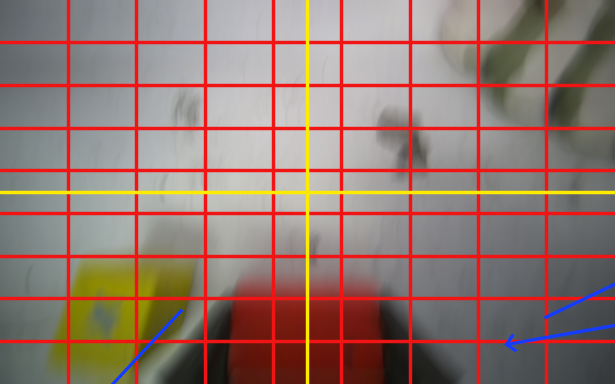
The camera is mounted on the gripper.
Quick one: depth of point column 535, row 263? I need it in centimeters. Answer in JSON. {"result_cm": 10.4}
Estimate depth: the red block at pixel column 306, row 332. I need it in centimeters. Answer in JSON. {"result_cm": 8.2}
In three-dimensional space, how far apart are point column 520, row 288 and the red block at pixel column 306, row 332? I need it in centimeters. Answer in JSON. {"result_cm": 10.3}
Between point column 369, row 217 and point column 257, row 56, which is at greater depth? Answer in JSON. {"result": "point column 257, row 56"}
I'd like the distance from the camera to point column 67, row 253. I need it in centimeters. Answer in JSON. {"result_cm": 10.6}
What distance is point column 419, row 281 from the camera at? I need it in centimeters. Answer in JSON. {"result_cm": 10.2}
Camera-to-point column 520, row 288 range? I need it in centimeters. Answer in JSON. {"result_cm": 10.2}
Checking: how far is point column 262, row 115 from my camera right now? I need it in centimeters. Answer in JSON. {"result_cm": 12.1}
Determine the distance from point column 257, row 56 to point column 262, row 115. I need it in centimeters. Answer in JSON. {"result_cm": 3.7}
